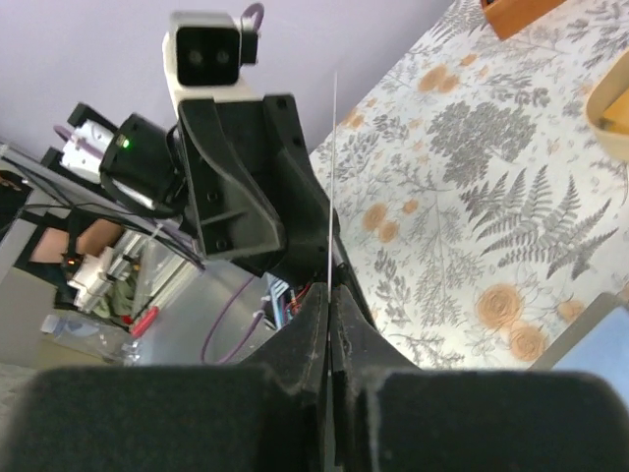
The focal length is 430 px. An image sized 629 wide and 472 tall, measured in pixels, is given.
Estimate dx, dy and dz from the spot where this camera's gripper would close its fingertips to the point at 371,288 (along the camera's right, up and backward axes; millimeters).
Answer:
(57, -38, -322)

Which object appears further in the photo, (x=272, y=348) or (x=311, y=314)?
(x=311, y=314)

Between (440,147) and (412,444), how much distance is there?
19.95 inches

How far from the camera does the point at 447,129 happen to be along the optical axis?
1.661 feet

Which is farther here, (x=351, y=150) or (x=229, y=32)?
(x=351, y=150)

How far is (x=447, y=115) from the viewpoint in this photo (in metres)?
0.52

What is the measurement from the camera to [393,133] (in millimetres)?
590

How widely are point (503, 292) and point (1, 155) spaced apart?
737 millimetres

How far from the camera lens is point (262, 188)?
28.2 cm

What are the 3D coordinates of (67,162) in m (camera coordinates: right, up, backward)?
(-0.291, 0.086, -0.512)

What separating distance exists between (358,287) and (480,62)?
0.32m

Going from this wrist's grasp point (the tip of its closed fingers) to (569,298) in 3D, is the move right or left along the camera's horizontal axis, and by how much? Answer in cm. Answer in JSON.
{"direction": "right", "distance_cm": 18.6}

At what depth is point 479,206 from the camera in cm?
41.4

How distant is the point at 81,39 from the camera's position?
627 millimetres

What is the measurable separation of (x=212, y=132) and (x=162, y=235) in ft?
2.02

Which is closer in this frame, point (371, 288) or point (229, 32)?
point (229, 32)

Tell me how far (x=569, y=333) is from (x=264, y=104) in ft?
0.85

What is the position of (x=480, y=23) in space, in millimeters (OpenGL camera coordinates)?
(224, 287, -563)

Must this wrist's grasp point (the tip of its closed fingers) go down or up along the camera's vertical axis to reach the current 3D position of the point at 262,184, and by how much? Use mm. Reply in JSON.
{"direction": "up", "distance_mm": 54}

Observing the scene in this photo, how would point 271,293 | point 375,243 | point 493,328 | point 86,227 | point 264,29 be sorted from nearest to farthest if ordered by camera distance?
point 493,328 < point 375,243 < point 271,293 < point 264,29 < point 86,227

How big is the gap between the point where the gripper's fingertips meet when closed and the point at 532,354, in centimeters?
23.5

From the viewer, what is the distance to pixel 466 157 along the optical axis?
0.46 m

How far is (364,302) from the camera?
470 millimetres

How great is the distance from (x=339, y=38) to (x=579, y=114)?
0.42m

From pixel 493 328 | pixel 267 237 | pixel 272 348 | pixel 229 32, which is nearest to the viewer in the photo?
pixel 272 348

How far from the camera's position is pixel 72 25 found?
2.015 feet

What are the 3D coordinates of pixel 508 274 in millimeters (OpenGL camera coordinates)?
(166, -33, -355)
